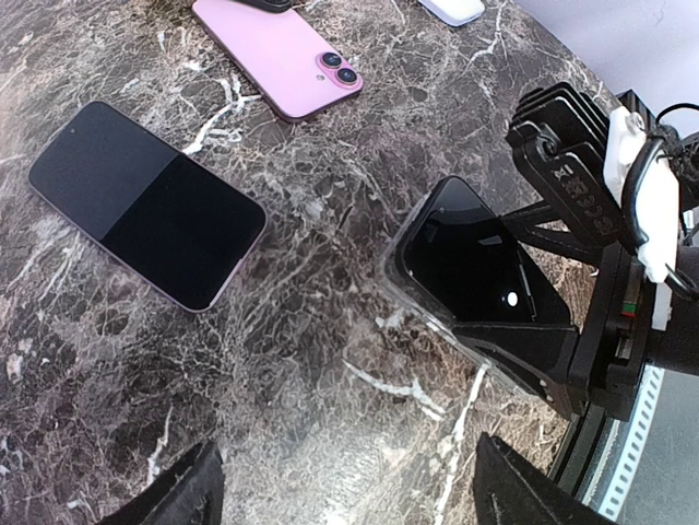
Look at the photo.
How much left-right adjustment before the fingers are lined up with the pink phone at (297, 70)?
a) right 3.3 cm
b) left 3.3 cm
b)
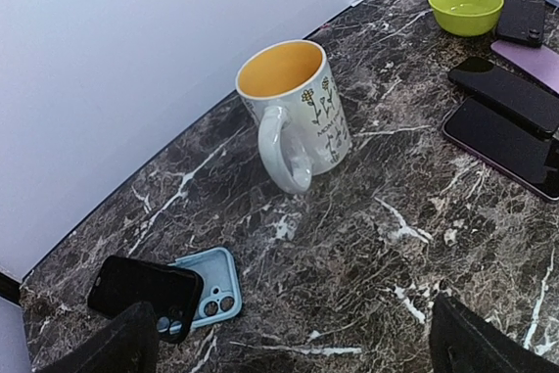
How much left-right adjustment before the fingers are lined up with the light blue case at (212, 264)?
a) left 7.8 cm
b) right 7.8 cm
a)
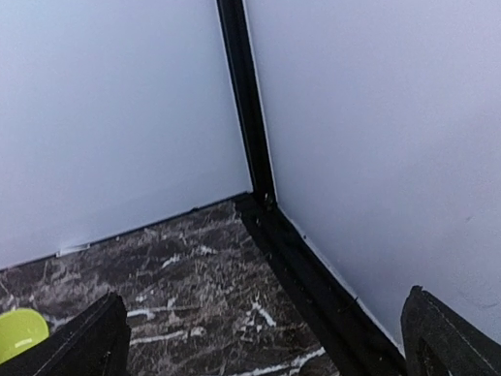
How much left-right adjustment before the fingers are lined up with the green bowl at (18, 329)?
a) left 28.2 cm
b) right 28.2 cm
a)
